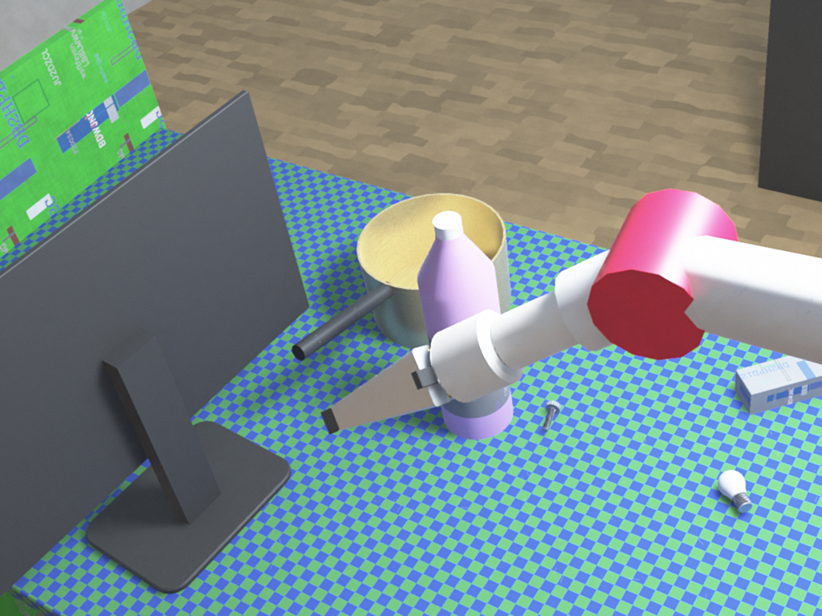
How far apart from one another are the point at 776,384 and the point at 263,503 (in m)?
0.626

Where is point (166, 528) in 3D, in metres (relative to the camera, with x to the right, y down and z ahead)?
(-0.291, 0.263, 1.362)

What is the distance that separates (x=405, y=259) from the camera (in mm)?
1651

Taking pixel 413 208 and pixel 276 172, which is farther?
pixel 276 172

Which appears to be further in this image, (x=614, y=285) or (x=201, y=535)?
(x=201, y=535)

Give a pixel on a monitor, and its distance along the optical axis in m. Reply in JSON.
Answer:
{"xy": [145, 359], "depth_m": 1.209}

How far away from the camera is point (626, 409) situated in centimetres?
140.5

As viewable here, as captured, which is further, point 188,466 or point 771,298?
point 188,466

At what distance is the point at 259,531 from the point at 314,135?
1.986m

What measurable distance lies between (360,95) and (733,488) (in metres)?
2.253

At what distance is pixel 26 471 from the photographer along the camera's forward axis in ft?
3.810

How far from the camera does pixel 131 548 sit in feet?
4.423

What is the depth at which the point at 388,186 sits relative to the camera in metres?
2.958

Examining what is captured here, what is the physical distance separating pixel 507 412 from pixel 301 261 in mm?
463

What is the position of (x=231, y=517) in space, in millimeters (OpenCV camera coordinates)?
(-213, 250, 1359)

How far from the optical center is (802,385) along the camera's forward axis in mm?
1354

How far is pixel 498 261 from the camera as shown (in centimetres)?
148.3

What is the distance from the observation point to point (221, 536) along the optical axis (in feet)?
4.401
